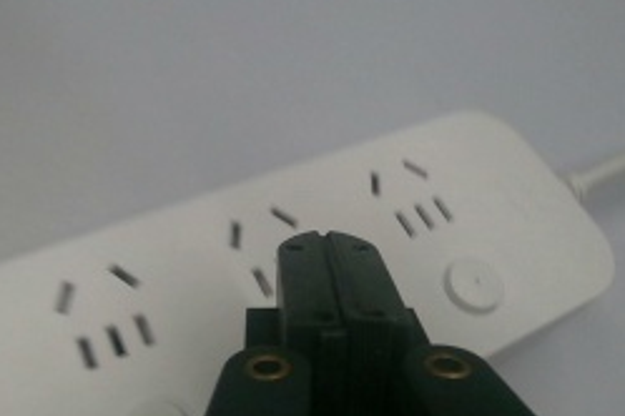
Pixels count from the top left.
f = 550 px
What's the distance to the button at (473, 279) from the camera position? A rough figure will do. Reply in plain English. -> The estimated depth of the button at (473, 279) from the camera is 14 centimeters.
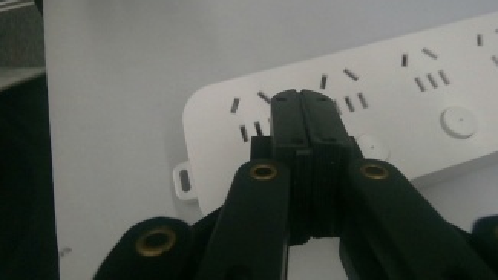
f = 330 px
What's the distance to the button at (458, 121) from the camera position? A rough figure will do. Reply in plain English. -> The estimated depth of the button at (458, 121) from the camera is 14 centimeters.
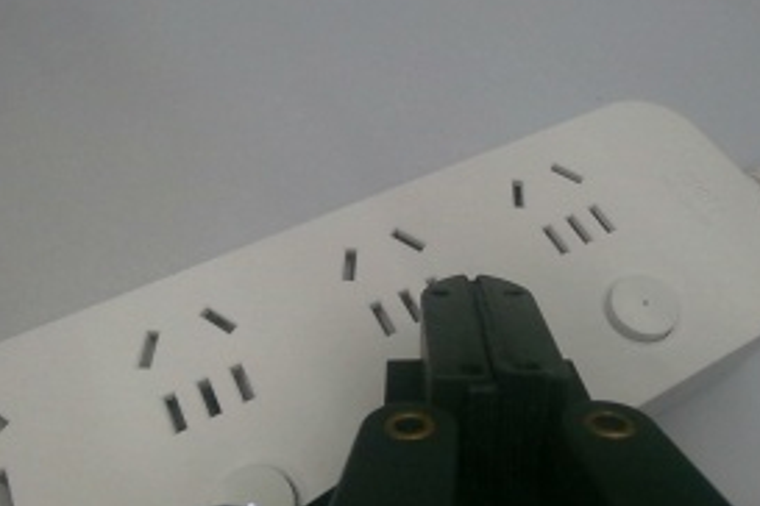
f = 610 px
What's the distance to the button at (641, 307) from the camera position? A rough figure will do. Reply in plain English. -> The estimated depth of the button at (641, 307) from the camera is 12 centimeters.
